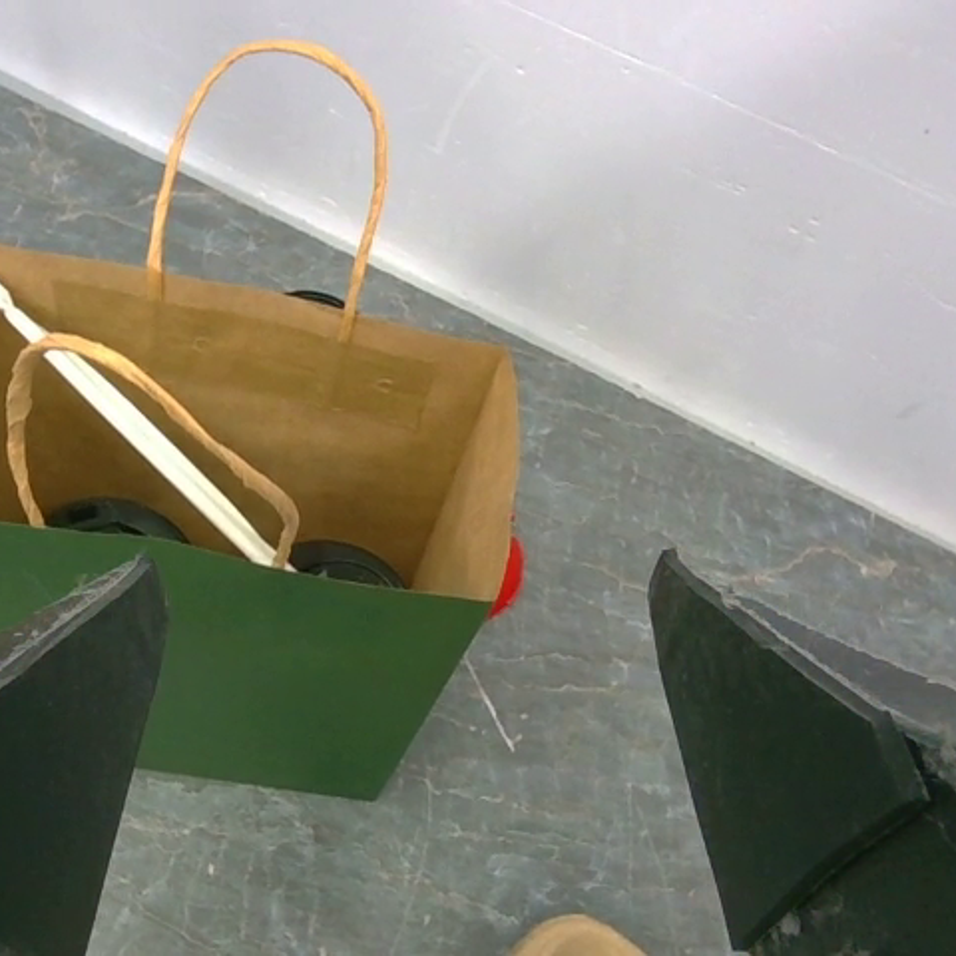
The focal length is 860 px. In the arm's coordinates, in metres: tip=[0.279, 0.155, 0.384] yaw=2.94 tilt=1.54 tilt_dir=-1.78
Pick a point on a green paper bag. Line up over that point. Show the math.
Green paper bag: pixel (359, 403)
Spot straight below the gripper: (283, 942)
Offset right in the picture ≈ 0.004 m
Offset up in the picture ≈ 0.171 m
Picture right, in the arm's axes = (cos(yaw), sin(yaw)) = (cos(2.94), sin(2.94)) = (-0.980, 0.200)
Picture up, in the arm's axes = (-sin(yaw), cos(yaw)) = (-0.200, -0.980)
Move = offset right × picture right + offset up × picture up = 0.004 × (-0.980, 0.200) + 0.171 × (-0.200, -0.980) = (-0.038, -0.167) m
New position = tip + move = (0.279, 0.155) + (-0.038, -0.167) = (0.241, -0.012) m
Length of the move = √((-0.038)² + (-0.167)²) = 0.171 m
Lined up before the move (within 0.02 m)? 0.171 ≥ 0.02, so no
